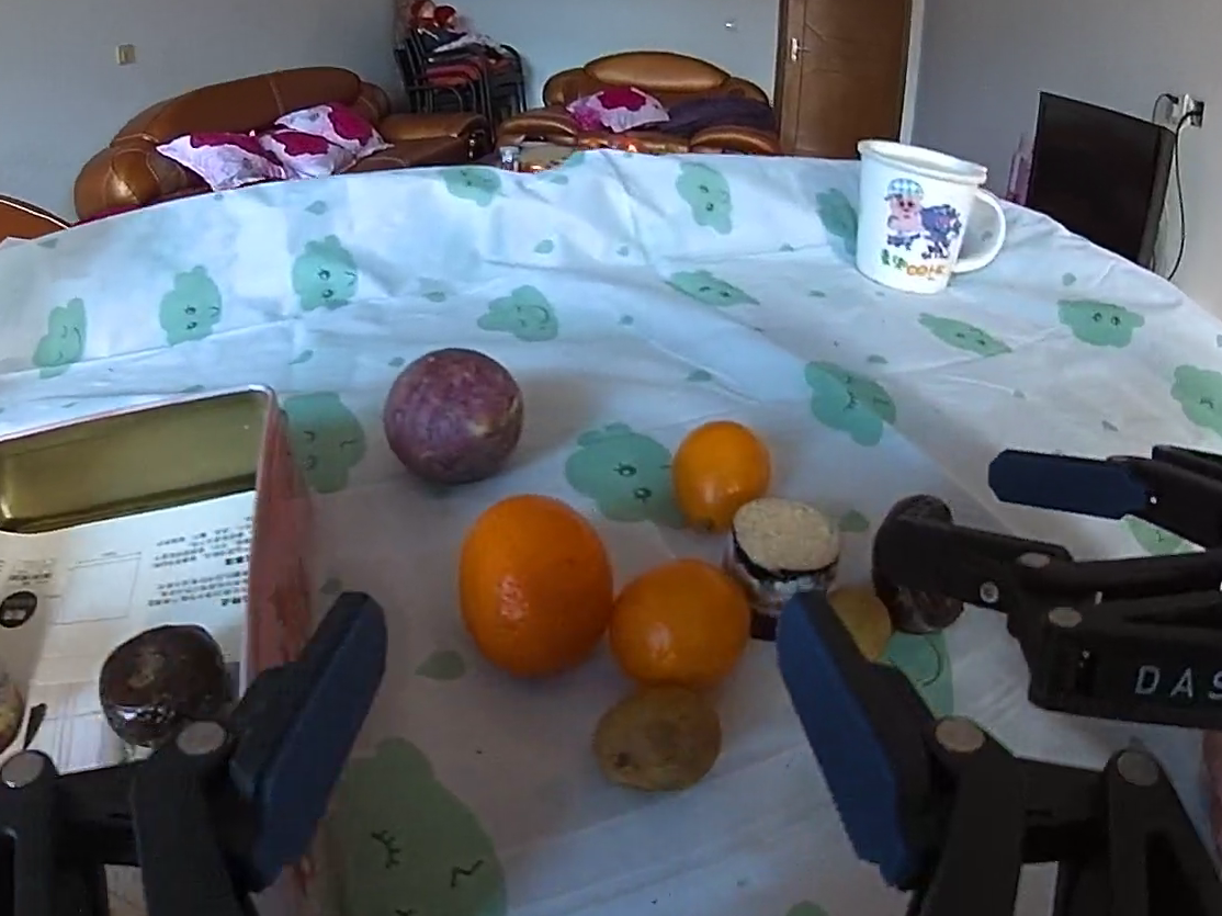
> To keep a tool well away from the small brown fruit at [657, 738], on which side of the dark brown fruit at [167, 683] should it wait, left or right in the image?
Left.
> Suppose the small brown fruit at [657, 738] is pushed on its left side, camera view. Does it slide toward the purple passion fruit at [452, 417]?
No.
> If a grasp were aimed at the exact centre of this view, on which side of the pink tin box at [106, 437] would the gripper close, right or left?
Right.
